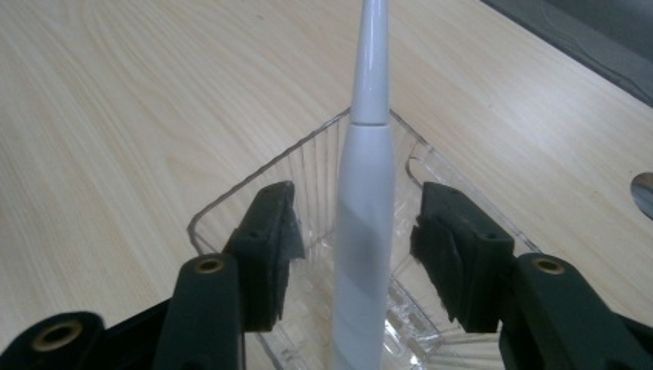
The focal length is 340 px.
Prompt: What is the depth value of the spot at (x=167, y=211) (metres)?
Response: 0.233 m.

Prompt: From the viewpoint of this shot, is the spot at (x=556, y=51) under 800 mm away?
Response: Yes.

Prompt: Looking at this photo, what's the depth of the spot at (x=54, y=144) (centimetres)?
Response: 25.7 cm.

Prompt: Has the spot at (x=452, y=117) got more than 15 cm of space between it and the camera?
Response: Yes.

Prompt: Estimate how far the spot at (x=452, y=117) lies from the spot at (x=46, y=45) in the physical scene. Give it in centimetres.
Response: 36.6 cm.

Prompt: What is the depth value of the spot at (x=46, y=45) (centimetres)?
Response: 30.3 cm.

